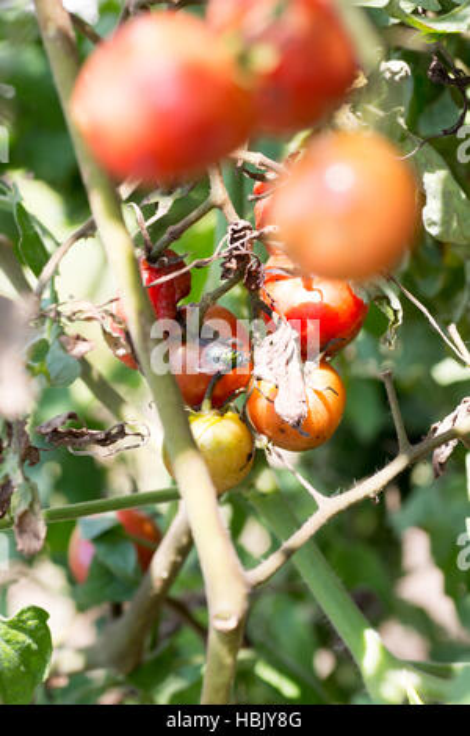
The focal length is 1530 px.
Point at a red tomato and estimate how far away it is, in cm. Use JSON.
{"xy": [162, 99], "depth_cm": 43.4}
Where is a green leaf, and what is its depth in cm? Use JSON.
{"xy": [61, 365], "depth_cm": 64.0}
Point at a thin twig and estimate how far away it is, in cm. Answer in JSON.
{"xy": [395, 412], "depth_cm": 68.3}
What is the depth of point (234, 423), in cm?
70.2
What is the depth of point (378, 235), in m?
0.447
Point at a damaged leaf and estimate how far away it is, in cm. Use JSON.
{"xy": [282, 371], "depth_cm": 66.1}
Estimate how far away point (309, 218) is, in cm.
44.9
